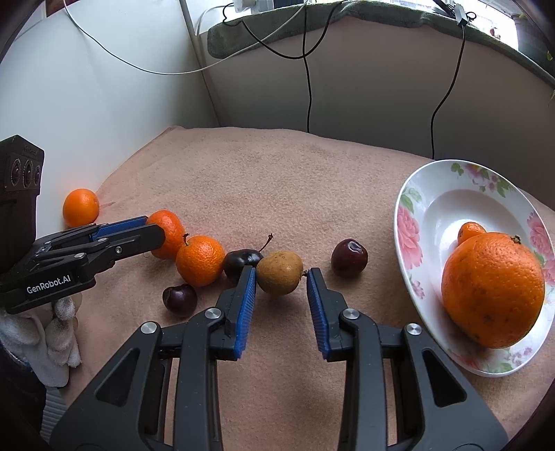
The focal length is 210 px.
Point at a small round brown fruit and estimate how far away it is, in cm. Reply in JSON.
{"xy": [280, 270], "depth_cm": 11.4}
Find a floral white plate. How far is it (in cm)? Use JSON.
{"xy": [446, 194], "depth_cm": 13.9}
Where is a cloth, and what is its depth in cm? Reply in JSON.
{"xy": [236, 187], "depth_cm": 21.2}
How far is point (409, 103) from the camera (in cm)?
26.3
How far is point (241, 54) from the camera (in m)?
0.331
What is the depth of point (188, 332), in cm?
6.4
